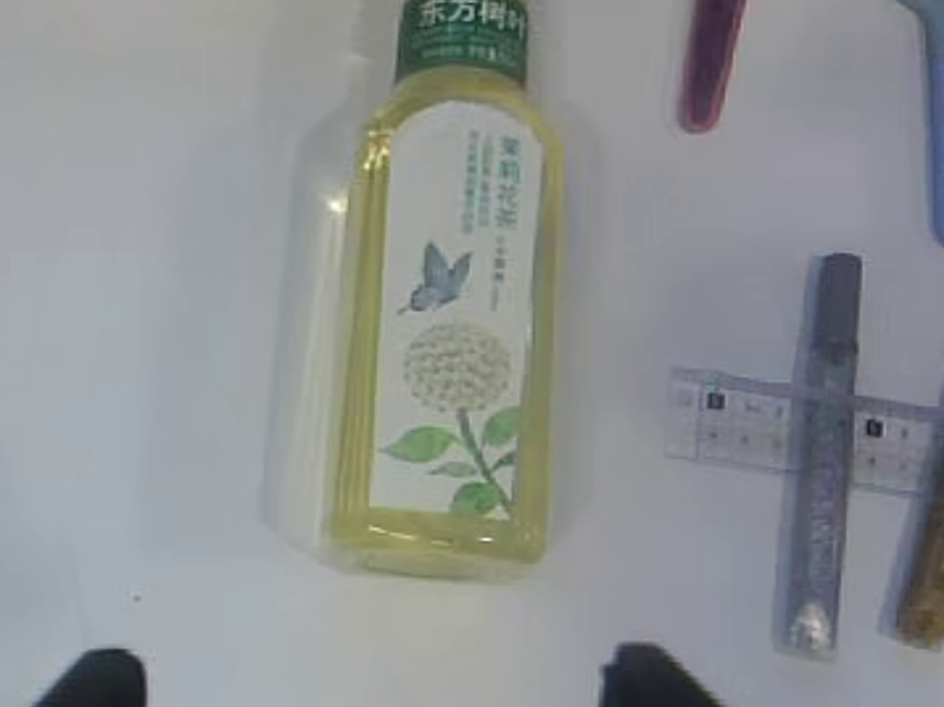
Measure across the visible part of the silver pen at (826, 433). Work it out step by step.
Real size ≈ 12.9 cm
Opposite edges: (810, 655), (839, 255)
Size in pixels = sqrt((839 - 810)^2 + (655 - 255)^2) = 401 px
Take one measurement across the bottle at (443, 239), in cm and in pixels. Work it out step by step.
Real size ≈ 5.8 cm
Opposite edges: (352, 235), (558, 244)
Size in pixels = sqrt((558 - 352)^2 + (244 - 235)^2) = 206 px
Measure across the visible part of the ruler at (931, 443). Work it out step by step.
Real size ≈ 2.7 cm
Opposite edges: (922, 496), (937, 410)
Size in pixels = sqrt((937 - 922)^2 + (496 - 410)^2) = 87 px
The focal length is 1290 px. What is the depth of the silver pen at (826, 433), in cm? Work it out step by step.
Depth = focal length * real size / size in pixels = 1290 * 12.9 / 401 = 41.5 cm
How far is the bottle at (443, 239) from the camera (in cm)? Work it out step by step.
Depth = focal length * real size / size in pixels = 1290 * 5.8 / 206 = 36.3 cm
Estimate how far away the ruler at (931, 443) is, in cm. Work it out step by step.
Depth = focal length * real size / size in pixels = 1290 * 2.7 / 87 = 40.0 cm
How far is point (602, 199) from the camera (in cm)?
42.9
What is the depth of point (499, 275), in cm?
35.2
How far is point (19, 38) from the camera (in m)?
0.424
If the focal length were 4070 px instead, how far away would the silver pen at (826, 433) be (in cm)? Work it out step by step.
Depth = focal length * real size / size in pixels = 4070 * 12.9 / 401 = 130.9 cm
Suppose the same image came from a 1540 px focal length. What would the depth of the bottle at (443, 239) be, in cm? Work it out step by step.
Depth = focal length * real size / size in pixels = 1540 * 5.8 / 206 = 43.4 cm
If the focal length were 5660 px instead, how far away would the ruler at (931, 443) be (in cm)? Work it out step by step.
Depth = focal length * real size / size in pixels = 5660 * 2.7 / 87 = 175.7 cm
